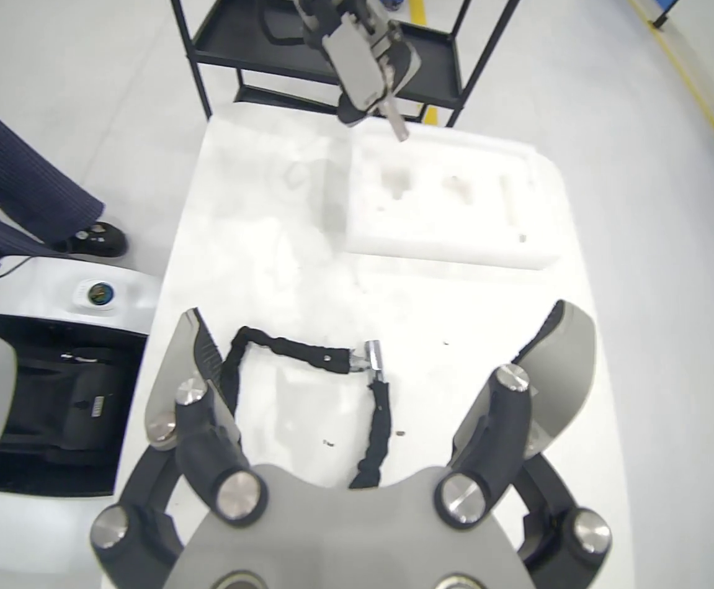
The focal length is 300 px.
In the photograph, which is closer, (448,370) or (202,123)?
(448,370)

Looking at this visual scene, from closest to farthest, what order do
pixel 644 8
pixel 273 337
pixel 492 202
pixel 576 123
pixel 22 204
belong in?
pixel 273 337
pixel 492 202
pixel 22 204
pixel 576 123
pixel 644 8

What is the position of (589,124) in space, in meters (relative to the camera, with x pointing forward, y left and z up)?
(1.521, -1.261, 0.929)

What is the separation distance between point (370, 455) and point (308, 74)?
0.94 metres

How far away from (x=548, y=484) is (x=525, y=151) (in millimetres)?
508

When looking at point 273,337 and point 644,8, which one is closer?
point 273,337

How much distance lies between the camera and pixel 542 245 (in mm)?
398

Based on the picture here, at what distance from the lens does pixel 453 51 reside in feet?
2.77

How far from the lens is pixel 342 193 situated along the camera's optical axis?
1.404ft

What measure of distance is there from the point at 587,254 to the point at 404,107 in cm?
102.0

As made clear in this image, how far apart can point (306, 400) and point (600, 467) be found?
383 mm

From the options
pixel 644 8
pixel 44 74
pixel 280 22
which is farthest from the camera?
pixel 644 8

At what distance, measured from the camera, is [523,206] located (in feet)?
1.39

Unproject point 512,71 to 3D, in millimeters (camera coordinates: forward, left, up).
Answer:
(1552, -849, 1231)

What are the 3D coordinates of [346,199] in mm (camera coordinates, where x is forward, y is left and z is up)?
(426, 21, 137)

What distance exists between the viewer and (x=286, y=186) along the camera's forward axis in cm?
41.7

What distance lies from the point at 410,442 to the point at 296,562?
0.32 meters

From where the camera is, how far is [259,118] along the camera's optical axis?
44.8cm

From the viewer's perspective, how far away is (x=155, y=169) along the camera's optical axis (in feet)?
3.41

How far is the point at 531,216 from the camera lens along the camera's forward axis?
417 millimetres

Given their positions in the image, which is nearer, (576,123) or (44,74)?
(44,74)

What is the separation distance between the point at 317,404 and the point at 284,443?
0.167 ft

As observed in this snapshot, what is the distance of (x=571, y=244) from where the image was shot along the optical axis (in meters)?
0.46
